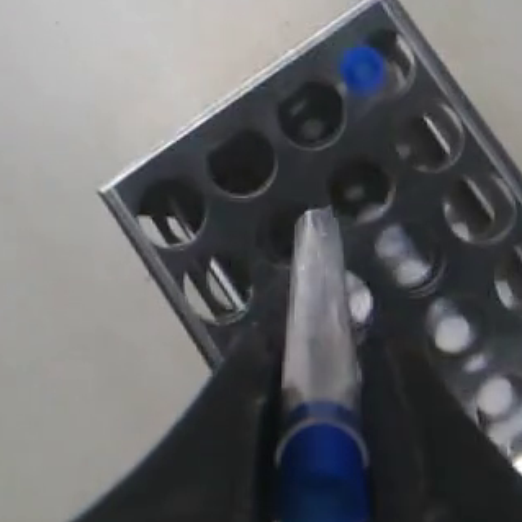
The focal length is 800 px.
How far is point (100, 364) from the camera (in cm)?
32.8
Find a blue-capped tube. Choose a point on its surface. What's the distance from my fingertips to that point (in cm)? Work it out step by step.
Where the fingertips would meet: pixel (324, 385), depth: about 12.0 cm
Blue-capped tube: pixel (321, 454), depth: about 9.2 cm
Ahead = object depth - fingertip depth = 9.2 - 12.0 = -2.8 cm
Right of the fingertips: about 0.0 cm
Down from the fingertips: about 0.0 cm
Distance = sqrt(ahead^2 + right^2 + down^2) = sqrt((-2.8)^2 + 0.0^2 + 0.0^2) = 2.8 cm
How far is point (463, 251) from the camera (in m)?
0.243
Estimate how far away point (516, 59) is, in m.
0.334
